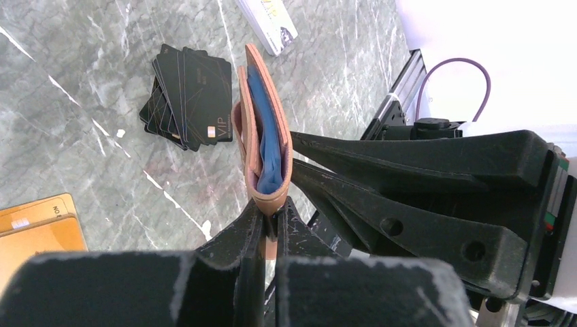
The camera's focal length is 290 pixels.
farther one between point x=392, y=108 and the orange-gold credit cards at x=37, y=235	Point x=392, y=108.
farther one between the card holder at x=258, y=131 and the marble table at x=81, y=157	The marble table.
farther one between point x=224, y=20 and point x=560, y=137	Point x=560, y=137.
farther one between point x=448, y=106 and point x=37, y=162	Point x=448, y=106.
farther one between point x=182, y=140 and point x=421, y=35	Point x=421, y=35.
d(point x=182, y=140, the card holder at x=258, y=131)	7.3 inches.
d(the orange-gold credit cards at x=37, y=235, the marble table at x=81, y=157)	2.5 inches.
